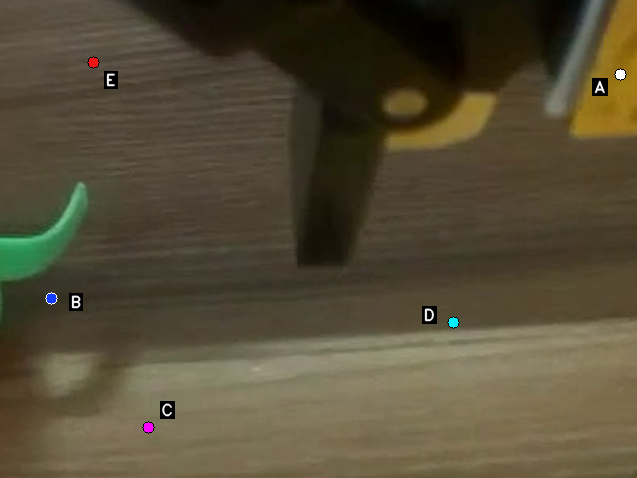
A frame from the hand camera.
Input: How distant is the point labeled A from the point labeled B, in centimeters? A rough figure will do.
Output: roughly 22 centimetres
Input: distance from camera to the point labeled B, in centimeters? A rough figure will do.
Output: roughly 30 centimetres
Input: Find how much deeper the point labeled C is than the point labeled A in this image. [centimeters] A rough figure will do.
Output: roughly 17 centimetres
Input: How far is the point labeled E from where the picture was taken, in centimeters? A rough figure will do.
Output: roughly 36 centimetres
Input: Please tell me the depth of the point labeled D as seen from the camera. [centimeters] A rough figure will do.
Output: roughly 29 centimetres
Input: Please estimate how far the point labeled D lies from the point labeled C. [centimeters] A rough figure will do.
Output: roughly 8 centimetres
